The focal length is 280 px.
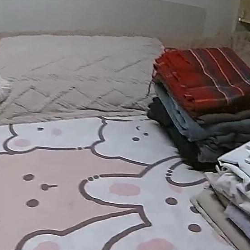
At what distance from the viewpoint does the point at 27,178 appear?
556 mm

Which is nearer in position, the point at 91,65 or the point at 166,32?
the point at 91,65

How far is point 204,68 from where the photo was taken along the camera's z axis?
68.1 cm

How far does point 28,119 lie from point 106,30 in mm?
664

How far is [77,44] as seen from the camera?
973 mm

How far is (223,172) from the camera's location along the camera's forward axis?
0.464m

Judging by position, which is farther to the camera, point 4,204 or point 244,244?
point 4,204

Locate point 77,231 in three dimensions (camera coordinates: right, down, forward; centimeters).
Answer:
(-8.2, 17.3, 43.3)

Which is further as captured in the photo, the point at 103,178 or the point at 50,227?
the point at 103,178

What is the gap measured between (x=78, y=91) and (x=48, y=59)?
0.536 ft

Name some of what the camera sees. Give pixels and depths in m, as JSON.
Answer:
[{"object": "beige quilt", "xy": [71, 79], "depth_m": 0.876}]

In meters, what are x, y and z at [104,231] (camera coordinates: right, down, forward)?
(-0.036, 0.175, 0.437)

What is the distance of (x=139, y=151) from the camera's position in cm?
69.0

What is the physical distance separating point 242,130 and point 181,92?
16.9 cm

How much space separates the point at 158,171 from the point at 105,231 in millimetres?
222

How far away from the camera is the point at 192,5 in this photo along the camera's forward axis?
1.391 metres

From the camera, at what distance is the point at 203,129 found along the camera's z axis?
23.47 inches

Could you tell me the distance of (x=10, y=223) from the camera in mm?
434
